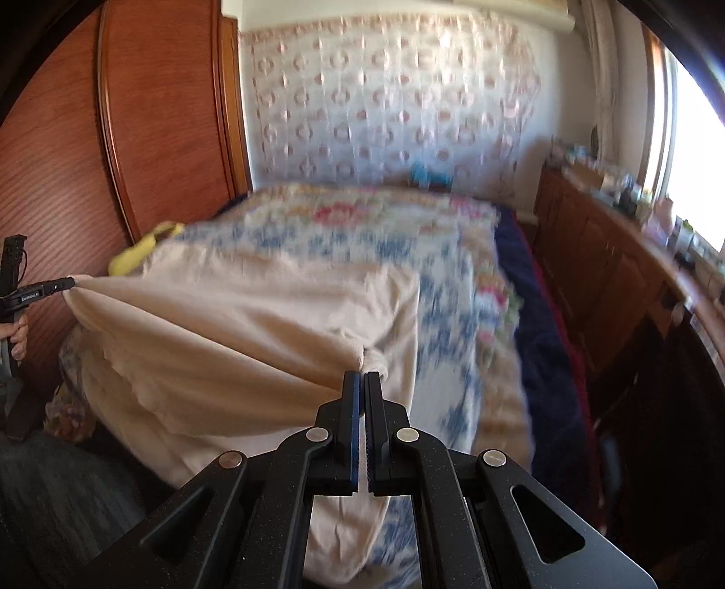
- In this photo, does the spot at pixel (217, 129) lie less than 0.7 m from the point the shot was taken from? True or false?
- False.
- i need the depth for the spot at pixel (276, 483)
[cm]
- Its depth is about 5.7 cm.
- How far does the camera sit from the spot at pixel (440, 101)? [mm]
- Roughly 1561 mm from the viewpoint.
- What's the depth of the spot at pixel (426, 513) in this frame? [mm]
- About 49 mm.
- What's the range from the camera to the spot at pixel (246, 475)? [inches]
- Depth: 2.5 in.
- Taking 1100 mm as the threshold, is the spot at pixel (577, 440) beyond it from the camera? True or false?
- False.
